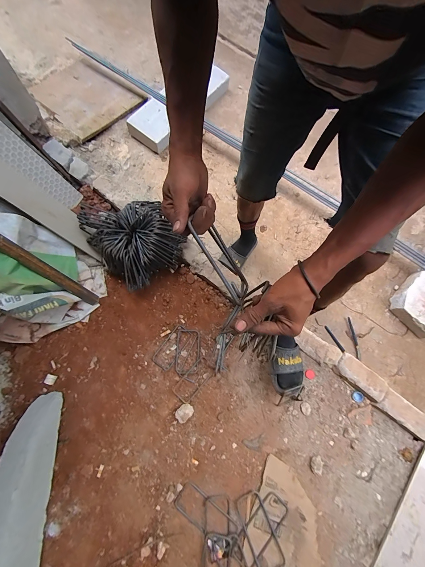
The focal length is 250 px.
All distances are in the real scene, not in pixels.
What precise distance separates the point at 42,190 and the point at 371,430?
142.8cm

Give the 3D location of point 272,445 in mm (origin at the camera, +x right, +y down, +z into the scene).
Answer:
(193, 519, 797)

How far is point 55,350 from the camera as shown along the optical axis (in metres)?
0.86

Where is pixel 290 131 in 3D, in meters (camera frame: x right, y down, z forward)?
(0.173, -0.337, 0.552)

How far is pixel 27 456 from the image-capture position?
672mm

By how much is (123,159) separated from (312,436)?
4.721 feet

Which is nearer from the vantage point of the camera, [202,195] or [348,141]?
[202,195]

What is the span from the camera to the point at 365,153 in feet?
1.34

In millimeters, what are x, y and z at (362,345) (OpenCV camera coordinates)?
(637, 261, 1054)

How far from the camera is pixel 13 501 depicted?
62.4 cm

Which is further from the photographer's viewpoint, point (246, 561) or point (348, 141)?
point (246, 561)

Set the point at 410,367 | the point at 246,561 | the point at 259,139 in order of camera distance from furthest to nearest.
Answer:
the point at 410,367 > the point at 246,561 > the point at 259,139

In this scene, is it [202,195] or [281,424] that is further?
[281,424]

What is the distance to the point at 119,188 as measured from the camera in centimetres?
100.2

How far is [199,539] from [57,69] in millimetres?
2211

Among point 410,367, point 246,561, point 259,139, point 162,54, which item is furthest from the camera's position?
point 410,367

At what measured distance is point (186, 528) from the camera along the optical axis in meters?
0.73

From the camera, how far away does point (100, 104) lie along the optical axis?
1.31 meters

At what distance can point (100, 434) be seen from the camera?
30.81 inches

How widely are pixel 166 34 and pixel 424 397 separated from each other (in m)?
1.41

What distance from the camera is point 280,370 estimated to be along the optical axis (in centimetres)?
75.3

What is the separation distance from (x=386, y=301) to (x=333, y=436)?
66.4 cm

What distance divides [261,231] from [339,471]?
3.129ft
